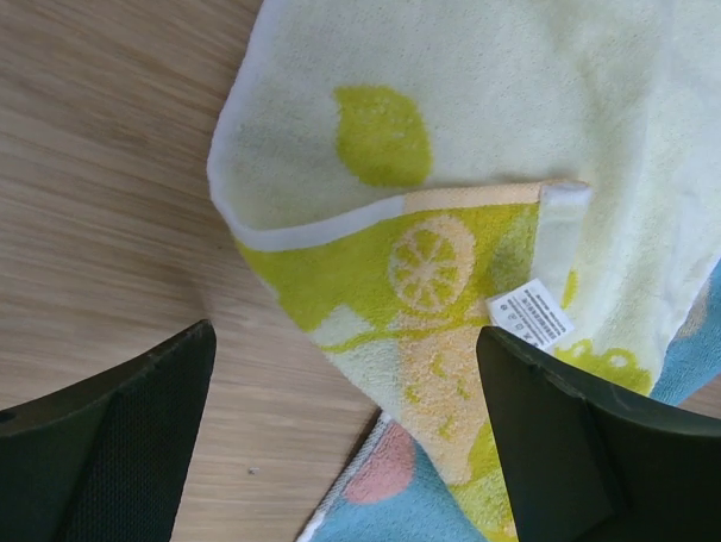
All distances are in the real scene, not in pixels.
distance point (x=616, y=486) and point (x=491, y=130)
Answer in a sentence.
Answer: A string stretched from point (x=616, y=486) to point (x=491, y=130) would measure 11.8 centimeters.
What's the distance to point (x=515, y=268) from the camera position? Answer in a sentence.
Answer: From the viewpoint of this photo, point (x=515, y=268) is 17.9 centimeters away.
How far back from the lens is point (x=616, y=486)? Tell me briefly.
Answer: Point (x=616, y=486) sits 7.2 centimeters from the camera.
What's the distance to point (x=491, y=130) from the camera position? Answer in a sentence.
Answer: Relative to the camera, point (x=491, y=130) sits at a depth of 15.8 centimeters.
I need to know which of point (x=231, y=206) and point (x=24, y=433) is farther from the camera. Answer in a sentence.
Answer: In this photo, of point (x=231, y=206) and point (x=24, y=433), the more distant one is point (x=231, y=206).
Not the pixel distance, the real one: how far is point (x=267, y=381) from point (x=24, y=433)? Answer in a sentence.
Answer: The segment joining point (x=267, y=381) and point (x=24, y=433) has a length of 11.2 centimeters.
Say how far point (x=164, y=498) is from point (x=515, y=268). Tell me briefly.
Answer: Point (x=164, y=498) and point (x=515, y=268) are 13.8 centimeters apart.
